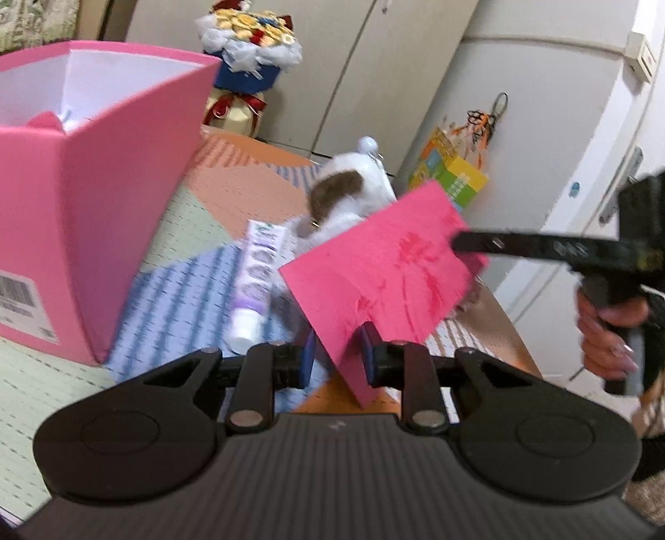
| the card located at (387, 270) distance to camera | 185 millimetres. |
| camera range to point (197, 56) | 241 millimetres. |
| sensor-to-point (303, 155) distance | 987 millimetres. |
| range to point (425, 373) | 83 millimetres. |
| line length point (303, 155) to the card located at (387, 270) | 898 millimetres. |
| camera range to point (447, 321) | 251 millimetres. |
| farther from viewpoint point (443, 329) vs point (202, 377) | Point (443, 329). |
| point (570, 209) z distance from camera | 514 millimetres. |
